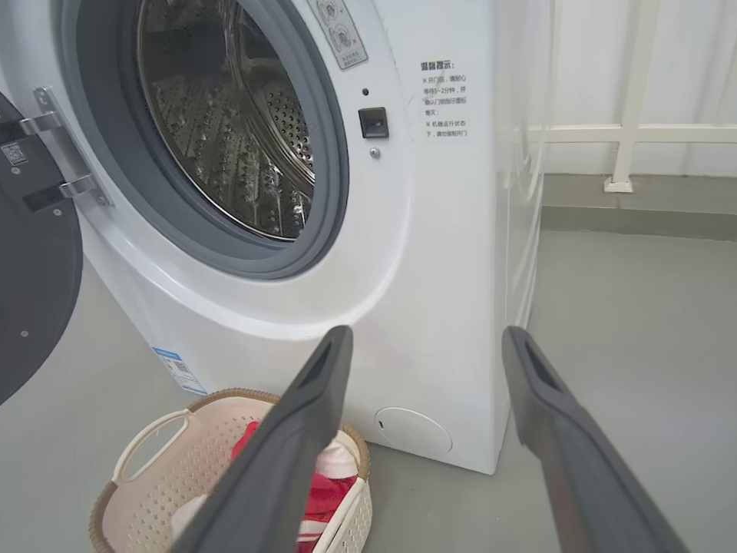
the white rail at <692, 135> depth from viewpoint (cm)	94.4
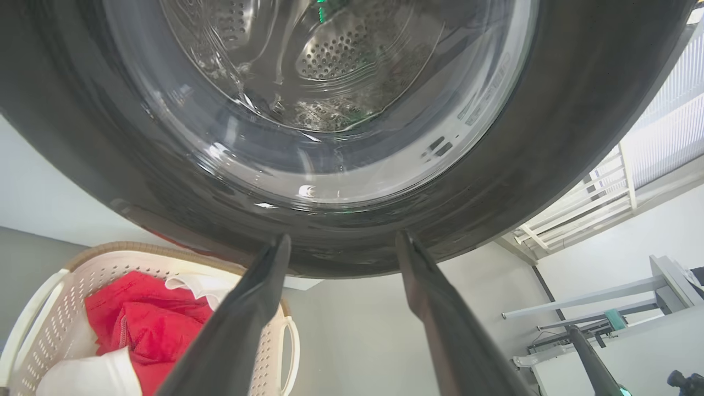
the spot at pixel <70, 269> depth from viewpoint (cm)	29.0
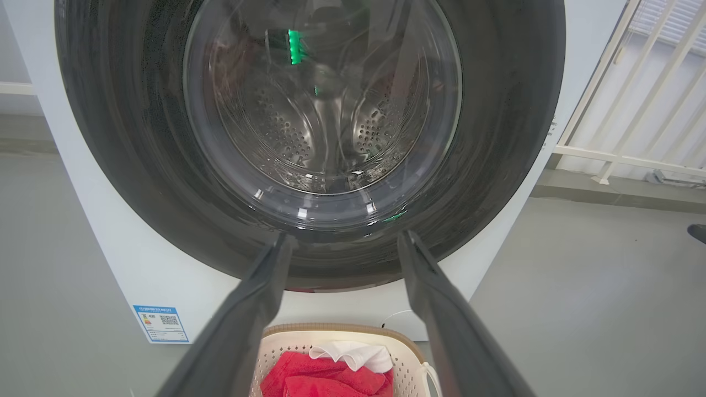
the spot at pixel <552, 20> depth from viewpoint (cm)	23.4
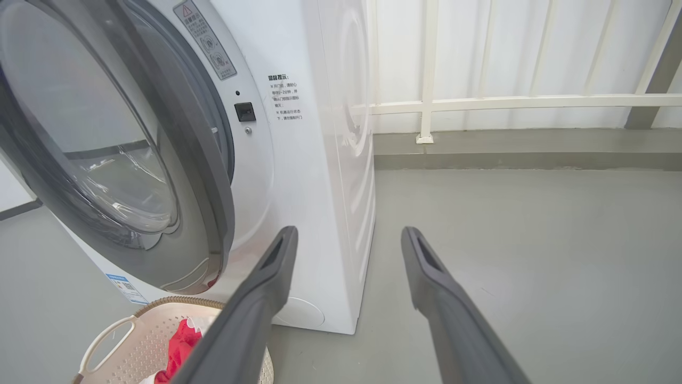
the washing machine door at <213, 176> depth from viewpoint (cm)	25.1
